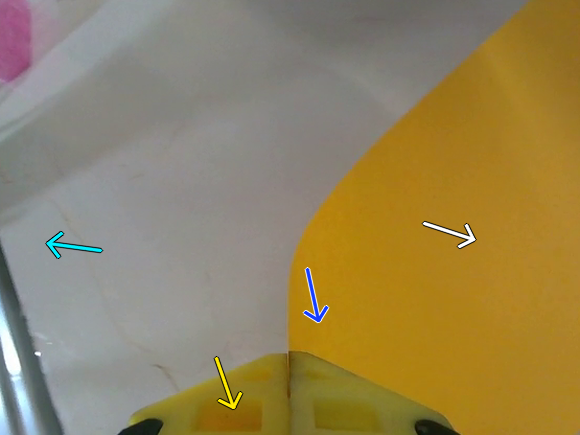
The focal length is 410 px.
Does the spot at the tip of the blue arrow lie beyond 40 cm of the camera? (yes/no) no
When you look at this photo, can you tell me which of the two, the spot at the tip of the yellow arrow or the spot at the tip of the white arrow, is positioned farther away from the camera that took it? the spot at the tip of the white arrow
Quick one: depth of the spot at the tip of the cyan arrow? 25.1 cm
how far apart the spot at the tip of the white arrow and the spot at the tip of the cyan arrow 24.0 cm
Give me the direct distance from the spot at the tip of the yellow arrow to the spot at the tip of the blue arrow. 9.0 cm
